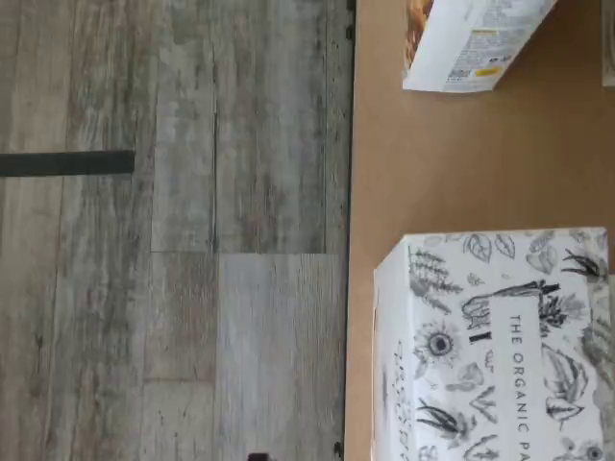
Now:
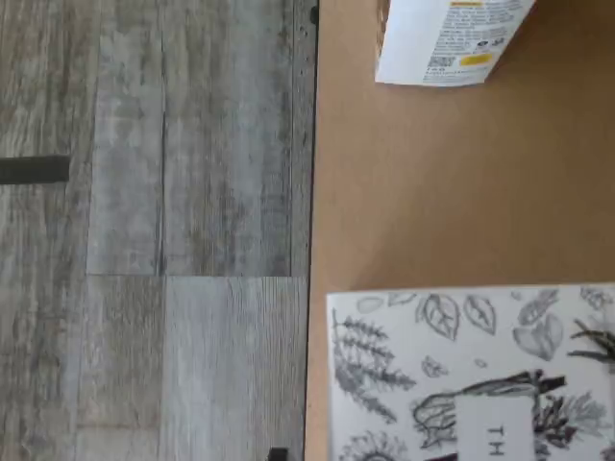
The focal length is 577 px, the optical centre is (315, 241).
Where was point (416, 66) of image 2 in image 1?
[439, 77]
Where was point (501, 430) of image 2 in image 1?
[518, 317]
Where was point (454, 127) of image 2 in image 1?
[467, 126]
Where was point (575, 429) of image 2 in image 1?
[565, 316]
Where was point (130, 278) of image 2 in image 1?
[188, 254]
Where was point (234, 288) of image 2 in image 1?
[277, 263]
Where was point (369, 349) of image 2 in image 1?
[433, 269]
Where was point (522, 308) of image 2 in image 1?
[531, 242]
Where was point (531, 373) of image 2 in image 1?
[538, 282]
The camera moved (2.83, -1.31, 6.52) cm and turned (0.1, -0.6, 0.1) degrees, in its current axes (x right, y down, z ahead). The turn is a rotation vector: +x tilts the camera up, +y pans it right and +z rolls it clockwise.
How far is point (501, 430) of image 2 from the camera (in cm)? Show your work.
In image 1: (518, 317)
Lens distortion: small
Without the rotation = (518, 317) rotated by (-0.1, 0.6, -0.1) degrees = (525, 318)
Disparity in y = 318 - 430 = -112 px
Pixels from centre = 318 - 241 = 77 px
Depth = (focal length * move down - pixels from centre * move ahead) / disparity = (577 * (-1.31) - 77 * 6.52) / (-112) = (-755.87 - 502.04) / (-112) = -1257.91 / (-112) = 11.2 cm
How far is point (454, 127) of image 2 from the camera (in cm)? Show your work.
In image 1: (467, 126)
Lens distortion: small
Without the rotation = (467, 126) rotated by (-0.1, 0.6, -0.1) degrees = (473, 126)
Disparity in x = 473 - 454 = 19 px
Pixels from centre = 473 - 315 = 158 px
Depth = (focal length * move right - pixels from centre * move ahead) / disparity = (577 * 2.83 - 158 * 6.52) / 19 = (1632.91 - 1030.16) / 19 = 602.75 / 19 = 31.7 cm
